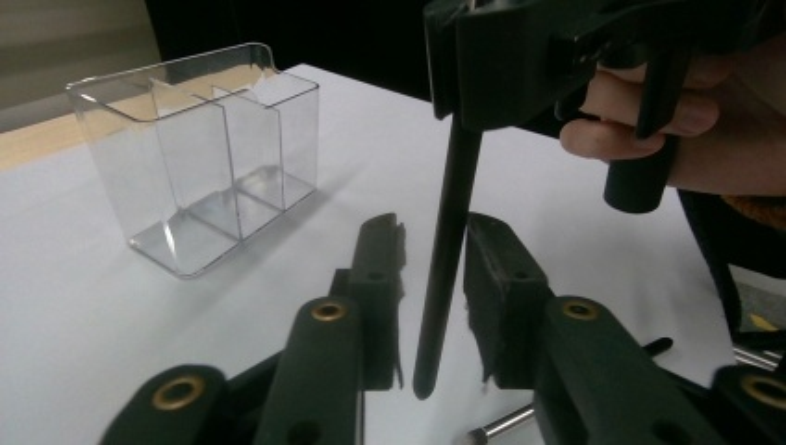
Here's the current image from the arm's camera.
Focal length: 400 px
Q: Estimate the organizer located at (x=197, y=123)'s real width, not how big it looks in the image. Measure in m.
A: It's about 0.134 m across.
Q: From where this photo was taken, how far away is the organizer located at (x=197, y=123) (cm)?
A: That's 19.5 cm.
